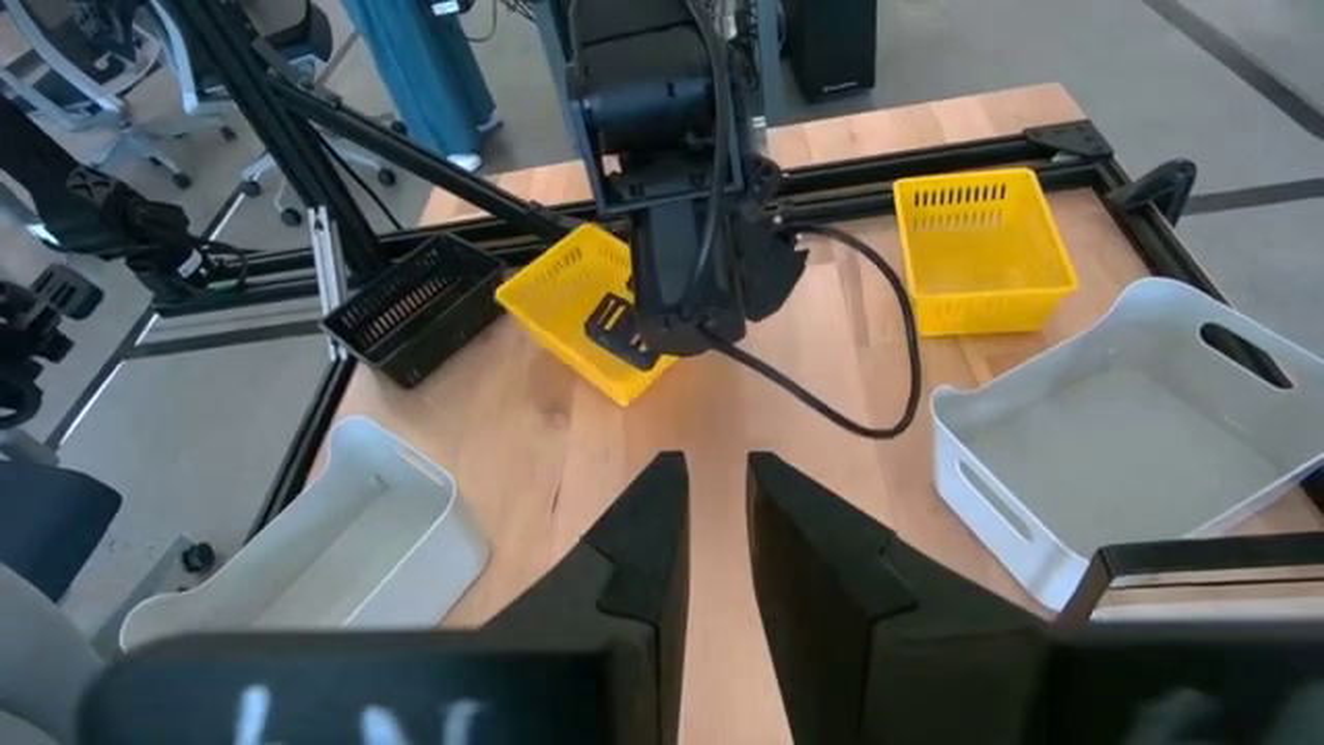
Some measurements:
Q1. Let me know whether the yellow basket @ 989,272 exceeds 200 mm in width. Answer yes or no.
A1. No

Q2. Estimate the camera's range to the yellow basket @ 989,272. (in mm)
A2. ~578 mm

